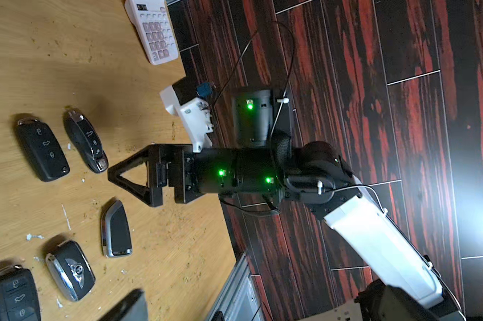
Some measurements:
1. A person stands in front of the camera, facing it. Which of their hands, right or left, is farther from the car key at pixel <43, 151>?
Left.
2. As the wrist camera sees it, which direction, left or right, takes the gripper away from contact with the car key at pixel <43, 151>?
Right.
